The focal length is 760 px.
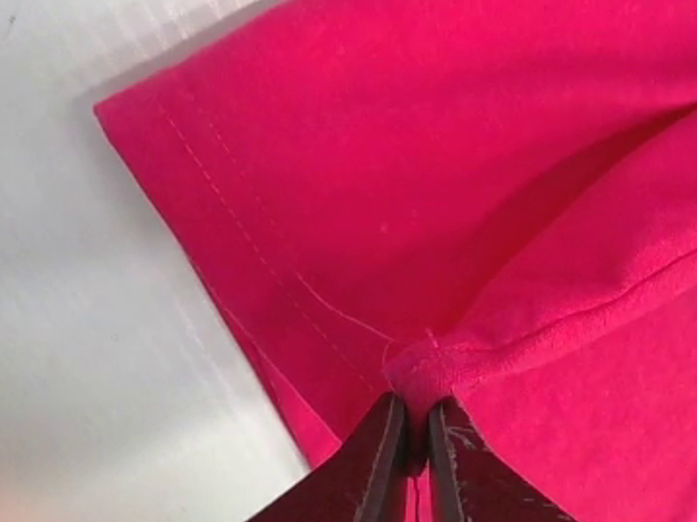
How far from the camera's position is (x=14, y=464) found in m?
0.206

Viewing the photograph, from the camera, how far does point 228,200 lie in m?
0.189

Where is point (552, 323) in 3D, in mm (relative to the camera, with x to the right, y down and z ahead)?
(55, 17, 199)

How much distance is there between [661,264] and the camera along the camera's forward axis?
20.3cm

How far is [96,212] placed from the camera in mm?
185

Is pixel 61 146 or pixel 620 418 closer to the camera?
pixel 61 146

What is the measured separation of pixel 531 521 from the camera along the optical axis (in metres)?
0.082

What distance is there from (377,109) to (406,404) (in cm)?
7.5

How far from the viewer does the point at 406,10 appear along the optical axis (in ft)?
0.583

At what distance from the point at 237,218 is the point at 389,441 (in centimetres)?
8.9

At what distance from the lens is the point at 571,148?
19.8 cm

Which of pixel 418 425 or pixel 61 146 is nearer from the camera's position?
pixel 418 425

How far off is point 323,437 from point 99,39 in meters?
0.117

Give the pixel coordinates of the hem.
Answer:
(420, 392)

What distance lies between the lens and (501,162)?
0.196m

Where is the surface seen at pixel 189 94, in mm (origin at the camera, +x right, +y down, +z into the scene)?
(-35, -37, 177)

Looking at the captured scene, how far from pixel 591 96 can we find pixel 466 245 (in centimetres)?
5.0
